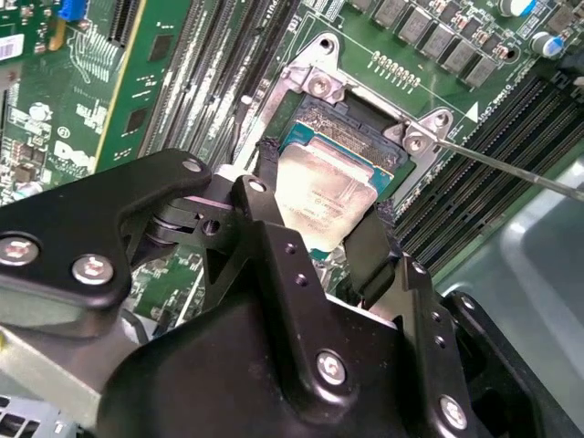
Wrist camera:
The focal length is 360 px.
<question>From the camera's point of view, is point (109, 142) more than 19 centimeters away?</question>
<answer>no</answer>
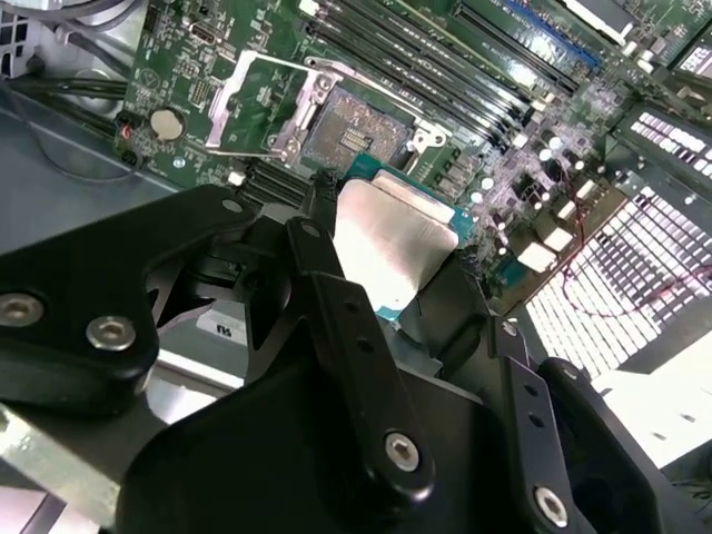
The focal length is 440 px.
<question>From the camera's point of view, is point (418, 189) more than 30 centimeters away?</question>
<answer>no</answer>
